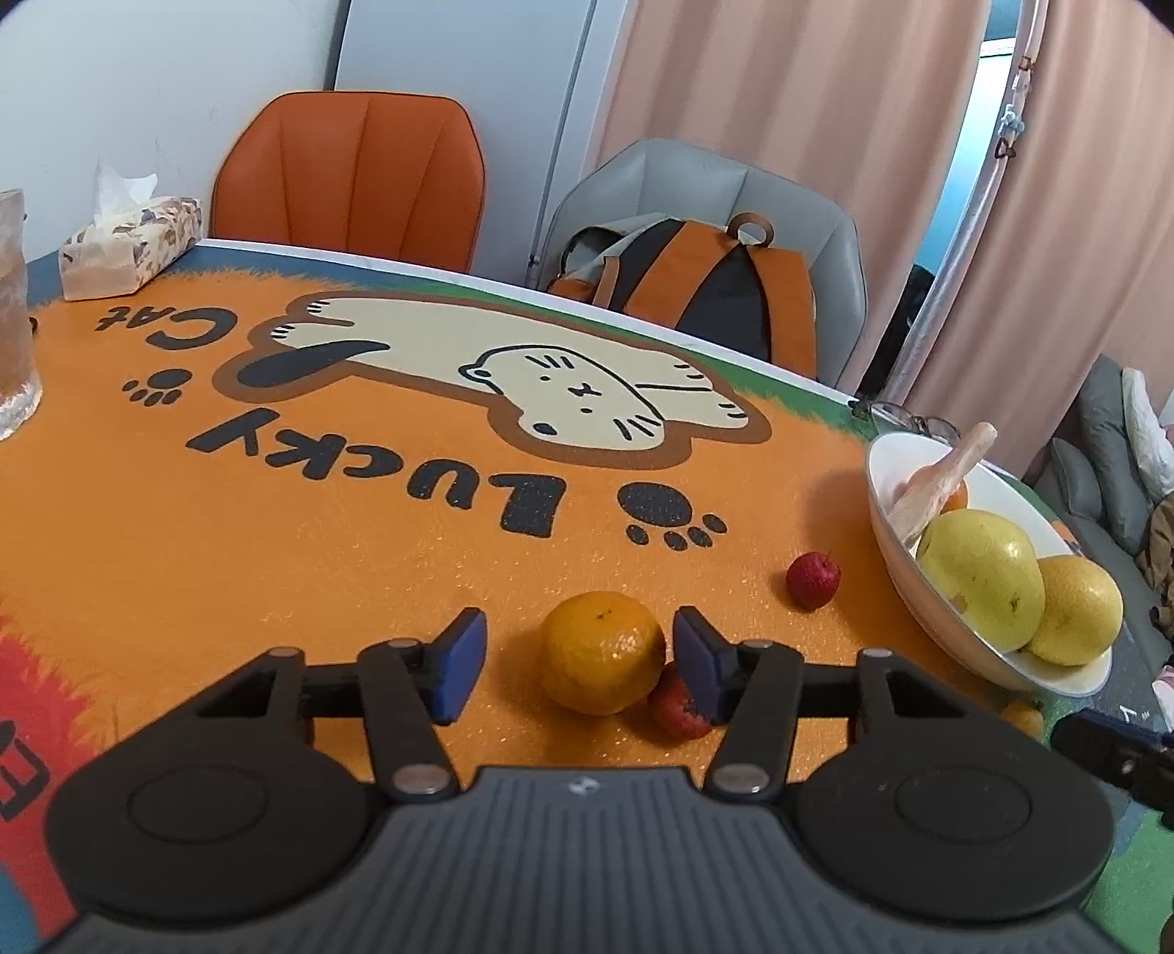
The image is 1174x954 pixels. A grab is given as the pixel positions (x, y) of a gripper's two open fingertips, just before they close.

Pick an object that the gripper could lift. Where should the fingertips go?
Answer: [[799, 545], [812, 641]]

